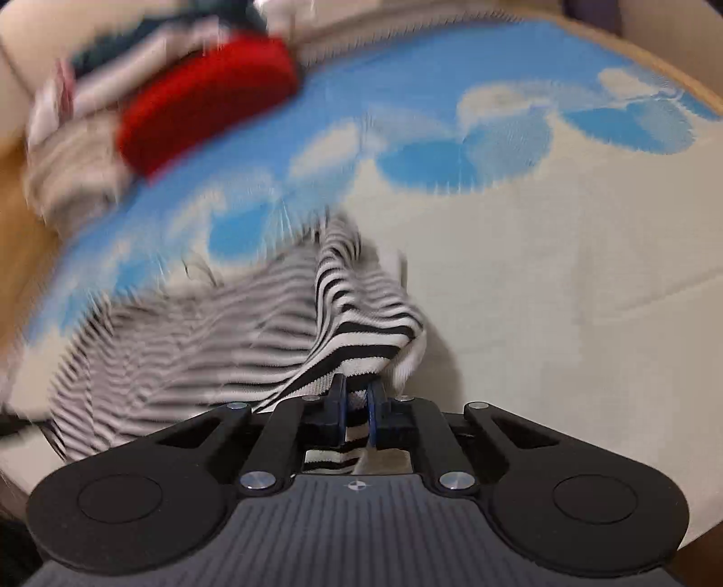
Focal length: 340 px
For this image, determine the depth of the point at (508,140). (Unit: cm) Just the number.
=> 38.1
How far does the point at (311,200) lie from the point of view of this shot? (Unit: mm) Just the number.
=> 452
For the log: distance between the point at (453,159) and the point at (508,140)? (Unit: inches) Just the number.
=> 3.4
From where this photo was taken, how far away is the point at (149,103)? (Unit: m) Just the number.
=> 0.674
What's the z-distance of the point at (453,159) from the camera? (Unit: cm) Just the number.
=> 39.3
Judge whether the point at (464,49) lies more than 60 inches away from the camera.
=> No.
